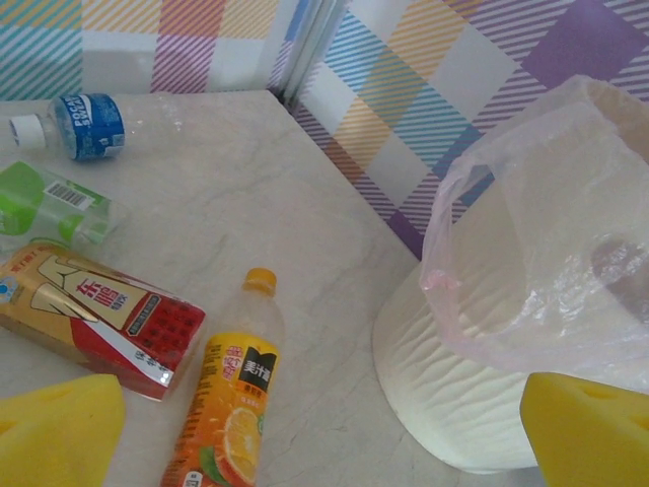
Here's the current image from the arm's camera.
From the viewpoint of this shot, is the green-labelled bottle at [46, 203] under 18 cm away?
No

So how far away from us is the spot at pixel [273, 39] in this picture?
61.9 cm or so.

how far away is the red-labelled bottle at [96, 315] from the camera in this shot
It's roughly 27.0 cm from the lens.

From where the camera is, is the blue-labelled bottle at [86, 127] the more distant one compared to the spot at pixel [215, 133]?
No

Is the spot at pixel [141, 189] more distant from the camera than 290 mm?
Yes

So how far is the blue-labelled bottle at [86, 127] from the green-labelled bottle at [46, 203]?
roughly 10.7 cm

